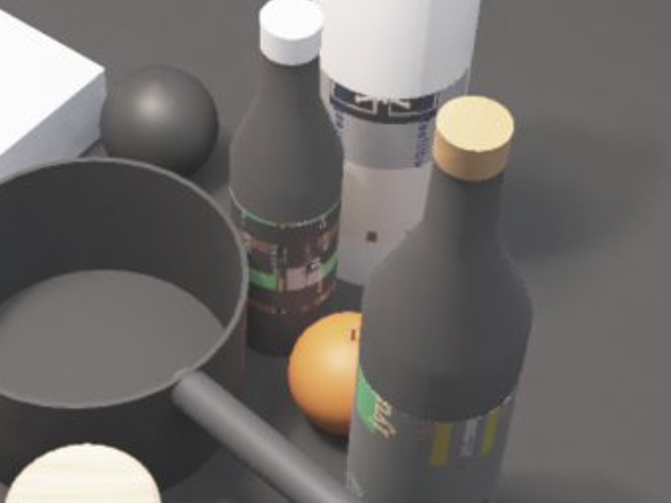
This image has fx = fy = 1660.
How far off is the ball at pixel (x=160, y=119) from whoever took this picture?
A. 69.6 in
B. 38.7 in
B.
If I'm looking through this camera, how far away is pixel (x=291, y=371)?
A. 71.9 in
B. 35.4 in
B.
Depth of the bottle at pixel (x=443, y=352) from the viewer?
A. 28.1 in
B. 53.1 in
A.
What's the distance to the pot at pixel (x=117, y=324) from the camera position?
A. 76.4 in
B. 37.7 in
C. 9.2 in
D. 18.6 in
B.
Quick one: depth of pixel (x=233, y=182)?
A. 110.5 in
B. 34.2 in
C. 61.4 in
B.
